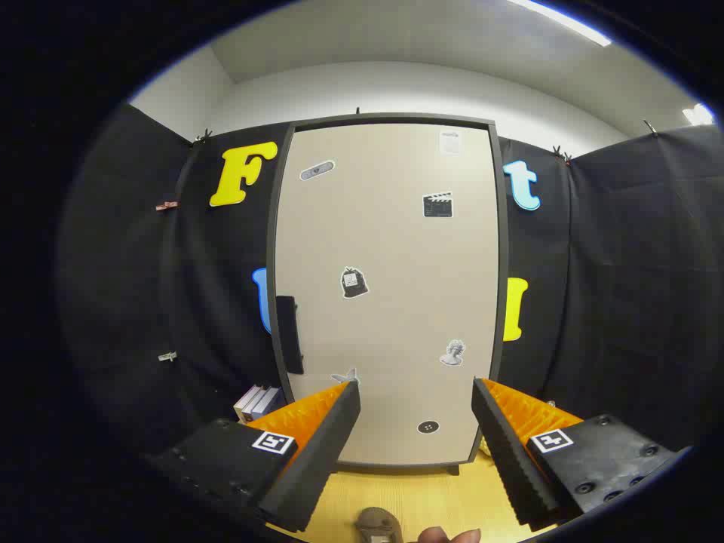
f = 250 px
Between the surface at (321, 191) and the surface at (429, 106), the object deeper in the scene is the surface at (429, 106).
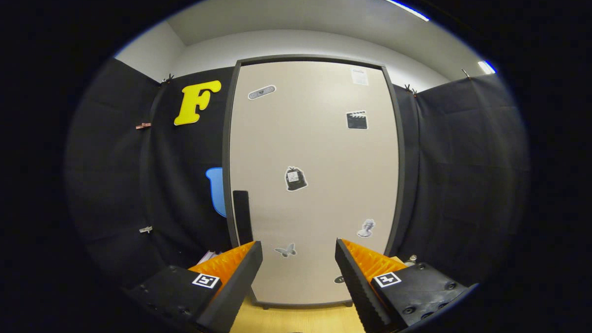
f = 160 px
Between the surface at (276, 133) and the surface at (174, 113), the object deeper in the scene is the surface at (174, 113).
